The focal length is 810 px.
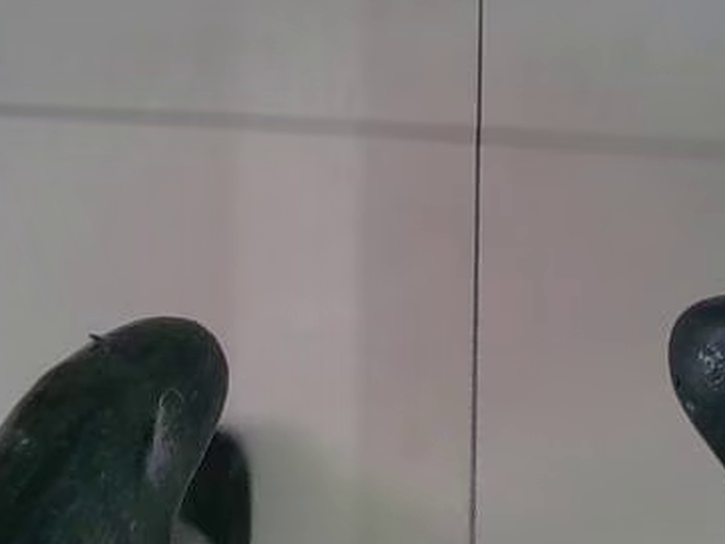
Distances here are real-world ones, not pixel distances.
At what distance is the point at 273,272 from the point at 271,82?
0.155 meters

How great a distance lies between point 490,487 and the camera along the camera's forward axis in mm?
656

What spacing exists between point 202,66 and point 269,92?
5.9cm

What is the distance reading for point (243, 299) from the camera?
0.652 metres

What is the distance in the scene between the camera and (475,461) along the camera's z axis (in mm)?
655

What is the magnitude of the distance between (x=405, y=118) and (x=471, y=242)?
0.116 m

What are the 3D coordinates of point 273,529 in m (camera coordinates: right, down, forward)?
(-0.070, 0.204, 0.643)

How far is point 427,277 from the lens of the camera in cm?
65.8

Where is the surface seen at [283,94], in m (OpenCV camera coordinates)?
(-0.063, -0.146, 0.656)

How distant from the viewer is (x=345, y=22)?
66.4 cm

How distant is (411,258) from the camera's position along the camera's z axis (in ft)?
2.158

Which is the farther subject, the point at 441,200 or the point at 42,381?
the point at 441,200

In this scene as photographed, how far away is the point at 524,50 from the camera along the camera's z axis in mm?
673

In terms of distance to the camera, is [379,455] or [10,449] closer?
[10,449]

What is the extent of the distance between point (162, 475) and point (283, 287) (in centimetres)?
57.3

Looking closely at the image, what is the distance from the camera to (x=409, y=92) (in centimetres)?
66.2

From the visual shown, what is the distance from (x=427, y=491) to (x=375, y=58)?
0.358 metres

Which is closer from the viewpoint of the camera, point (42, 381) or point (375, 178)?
point (42, 381)

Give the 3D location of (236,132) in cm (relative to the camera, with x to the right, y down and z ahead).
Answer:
(-10.2, -11.4, 65.4)

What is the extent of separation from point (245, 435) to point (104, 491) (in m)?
0.594

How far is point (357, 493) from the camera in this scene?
2.129 ft
